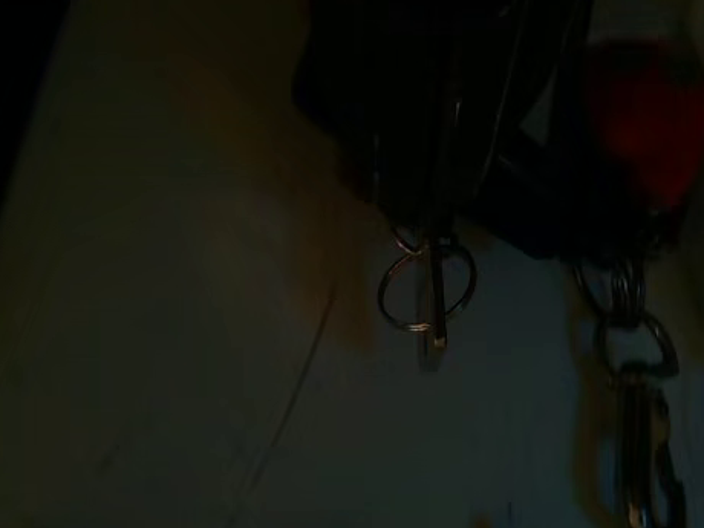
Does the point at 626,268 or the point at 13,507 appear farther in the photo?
the point at 626,268

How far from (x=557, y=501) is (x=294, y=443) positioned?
0.061m

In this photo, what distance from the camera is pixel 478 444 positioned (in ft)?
0.422

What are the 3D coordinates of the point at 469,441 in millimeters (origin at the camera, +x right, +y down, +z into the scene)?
(25, 38, 128)

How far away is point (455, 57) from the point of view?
0.229 ft

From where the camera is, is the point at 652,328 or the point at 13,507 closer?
the point at 13,507

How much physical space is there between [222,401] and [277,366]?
0.042ft

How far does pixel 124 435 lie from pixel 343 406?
42 millimetres

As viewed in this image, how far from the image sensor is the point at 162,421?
0.111 m

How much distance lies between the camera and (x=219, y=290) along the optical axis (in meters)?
0.124

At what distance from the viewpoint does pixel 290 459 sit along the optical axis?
0.377ft

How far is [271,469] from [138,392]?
0.093 ft

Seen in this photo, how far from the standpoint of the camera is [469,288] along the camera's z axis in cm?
14.1

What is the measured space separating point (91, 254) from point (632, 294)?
4.85 inches

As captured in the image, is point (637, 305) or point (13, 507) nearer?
point (13, 507)

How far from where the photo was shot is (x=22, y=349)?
10.7 centimetres

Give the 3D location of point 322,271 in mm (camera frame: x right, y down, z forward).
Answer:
(-6, 2, 131)

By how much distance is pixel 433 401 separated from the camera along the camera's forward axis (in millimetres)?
129

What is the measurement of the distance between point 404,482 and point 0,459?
73 millimetres

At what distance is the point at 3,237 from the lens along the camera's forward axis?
11.3 cm

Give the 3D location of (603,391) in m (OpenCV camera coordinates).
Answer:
(0.061, 0.031, 0.145)
